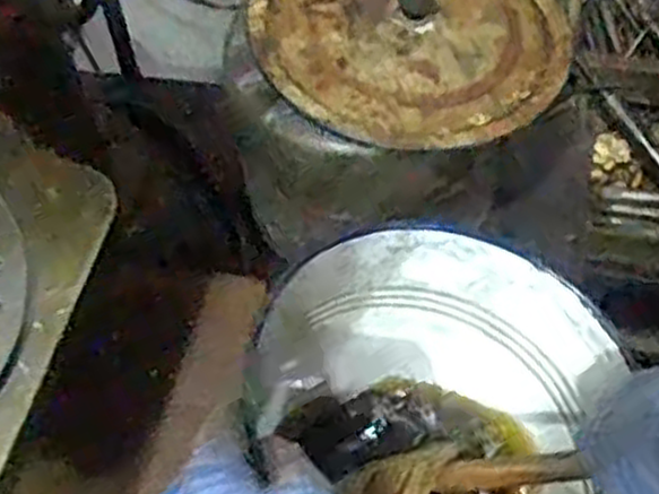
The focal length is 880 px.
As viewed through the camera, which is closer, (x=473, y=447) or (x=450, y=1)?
(x=473, y=447)

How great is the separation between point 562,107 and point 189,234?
534 mm

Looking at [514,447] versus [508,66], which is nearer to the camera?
[514,447]

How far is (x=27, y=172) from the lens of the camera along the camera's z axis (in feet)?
1.834

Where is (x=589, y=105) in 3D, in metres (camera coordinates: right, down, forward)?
(0.325, -0.177, 1.077)

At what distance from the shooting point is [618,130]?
1066 mm

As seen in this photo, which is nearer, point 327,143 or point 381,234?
point 381,234

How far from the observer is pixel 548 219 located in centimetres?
105.8

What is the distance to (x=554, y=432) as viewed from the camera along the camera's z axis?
1.969 feet

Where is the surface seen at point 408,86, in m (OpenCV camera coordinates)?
(0.061, -0.122, 0.670)

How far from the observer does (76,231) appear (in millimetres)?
551

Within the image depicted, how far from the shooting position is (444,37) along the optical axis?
0.689 meters

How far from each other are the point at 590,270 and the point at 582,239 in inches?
1.56

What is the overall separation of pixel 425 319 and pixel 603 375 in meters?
0.124

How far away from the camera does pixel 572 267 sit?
105.4 centimetres

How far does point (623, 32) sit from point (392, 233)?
76.5 centimetres

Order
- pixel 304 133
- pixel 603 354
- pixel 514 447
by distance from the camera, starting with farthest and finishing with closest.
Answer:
pixel 304 133 > pixel 514 447 > pixel 603 354

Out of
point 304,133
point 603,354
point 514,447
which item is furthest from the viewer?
point 304,133

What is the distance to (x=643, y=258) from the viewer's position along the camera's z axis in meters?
1.017

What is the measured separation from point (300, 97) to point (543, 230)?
1.626ft

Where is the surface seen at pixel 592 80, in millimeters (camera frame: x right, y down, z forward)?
(333, -210, 1087)

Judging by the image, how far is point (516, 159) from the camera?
3.487 ft

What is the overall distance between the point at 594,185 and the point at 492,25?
39.5 centimetres
